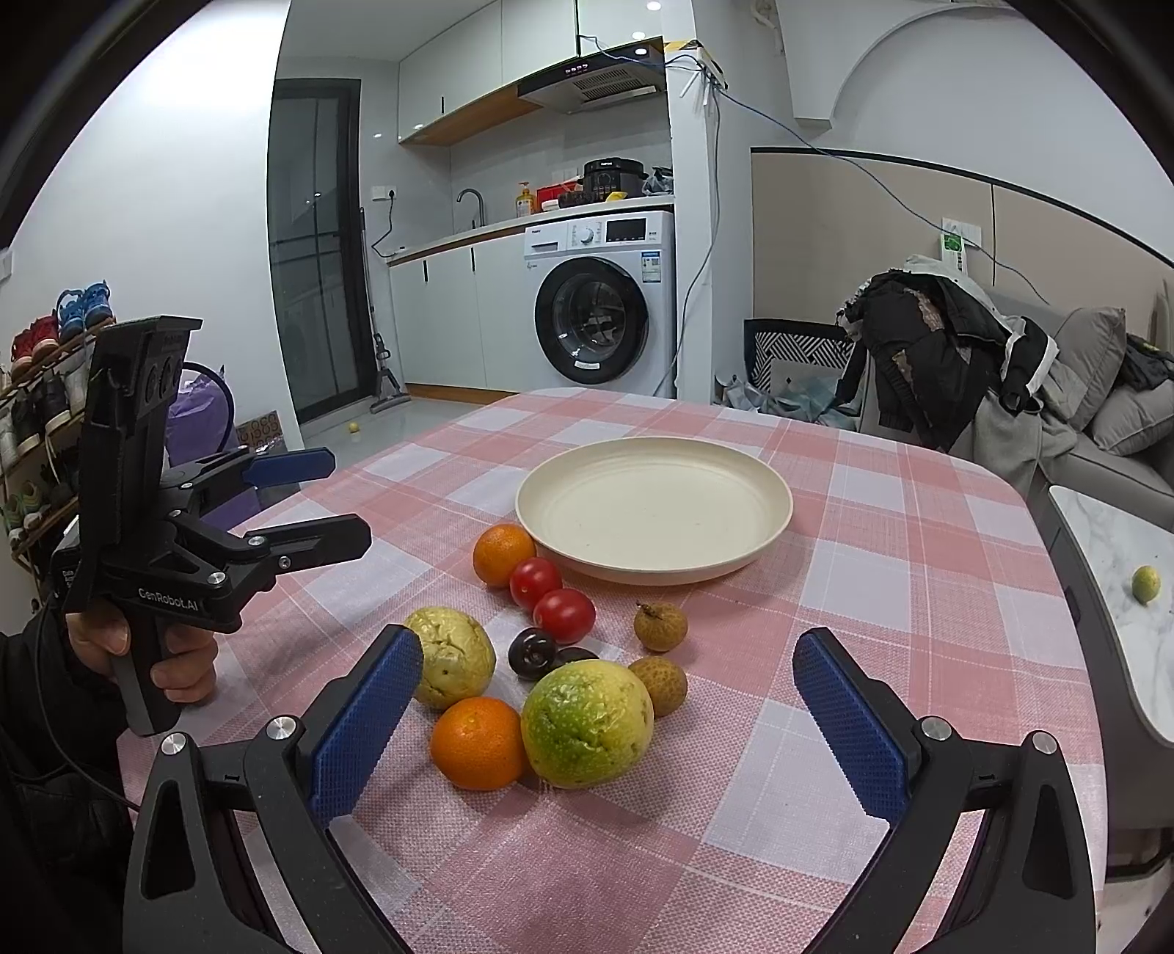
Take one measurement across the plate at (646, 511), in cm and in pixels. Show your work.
True span ~ 19.0 cm
Edge pixels: (516, 511), (792, 511)
Span in the image = 792 - 516 = 276 px
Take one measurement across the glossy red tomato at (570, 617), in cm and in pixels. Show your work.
True span ~ 2.9 cm
Edge pixels: (542, 596), (588, 632)
Span in the image = sqrt((588 - 542)**2 + (632 - 596)**2) = 58 px
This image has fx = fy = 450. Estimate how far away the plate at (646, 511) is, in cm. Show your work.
Depth = focal length * true span / span in the image = 450 * 19.0 / 276 = 31.0 cm
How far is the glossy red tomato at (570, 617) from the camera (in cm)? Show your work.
Depth = focal length * true span / span in the image = 450 * 2.9 / 58 = 22.5 cm
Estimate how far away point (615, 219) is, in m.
1.41
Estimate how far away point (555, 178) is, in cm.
202.1
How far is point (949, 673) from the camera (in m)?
0.18
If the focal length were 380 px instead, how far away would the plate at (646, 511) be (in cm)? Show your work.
Depth = focal length * true span / span in the image = 380 * 19.0 / 276 = 26.2 cm
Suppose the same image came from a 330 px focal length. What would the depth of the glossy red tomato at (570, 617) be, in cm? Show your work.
Depth = focal length * true span / span in the image = 330 * 2.9 / 58 = 16.5 cm
